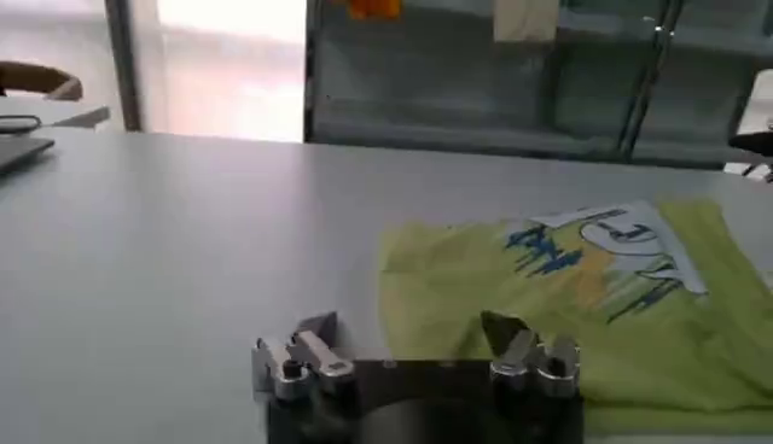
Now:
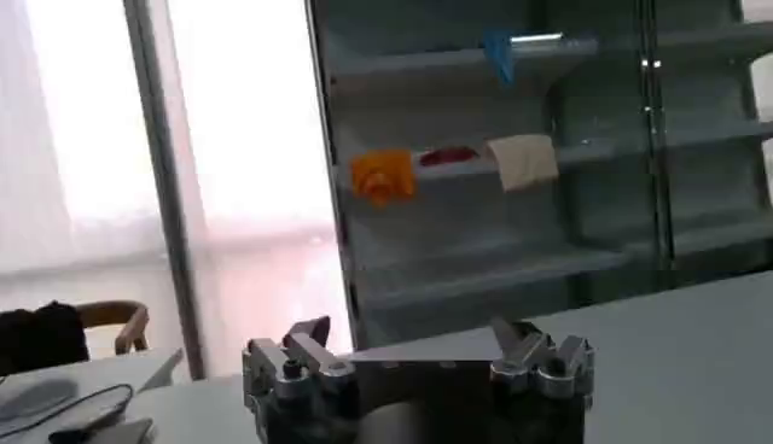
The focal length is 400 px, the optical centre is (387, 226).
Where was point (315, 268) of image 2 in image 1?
[277, 88]
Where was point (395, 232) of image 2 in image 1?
[369, 66]
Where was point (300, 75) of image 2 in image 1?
out of view
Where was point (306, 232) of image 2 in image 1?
[267, 46]
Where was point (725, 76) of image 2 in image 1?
out of view
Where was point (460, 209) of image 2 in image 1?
[443, 59]
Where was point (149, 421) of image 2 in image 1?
[49, 142]
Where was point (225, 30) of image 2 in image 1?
out of view
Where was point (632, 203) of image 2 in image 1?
[613, 100]
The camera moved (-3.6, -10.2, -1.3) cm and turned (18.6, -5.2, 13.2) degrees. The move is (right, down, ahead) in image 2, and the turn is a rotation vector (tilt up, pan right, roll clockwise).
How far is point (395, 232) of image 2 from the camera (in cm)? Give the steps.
In image 1: (369, 66)
Lens distortion: small
Without the rotation = (369, 66) rotated by (-18.6, 5.2, -13.2) degrees = (386, 206)
Shift in y = 206 - 232 = -26 px
Pixels from centre = 206 - 226 = -20 px
Depth = (focal length * move down - pixels from centre * move ahead) / shift = (400 * (-10.2) - (-20) * (-1.3)) / (-26) = (-4080 - 26) / (-26) = -4106 / (-26) = 157.9 cm
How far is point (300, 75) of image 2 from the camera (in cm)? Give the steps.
In image 1: out of view, so can't triangulate
Depth ~ 166.1 cm
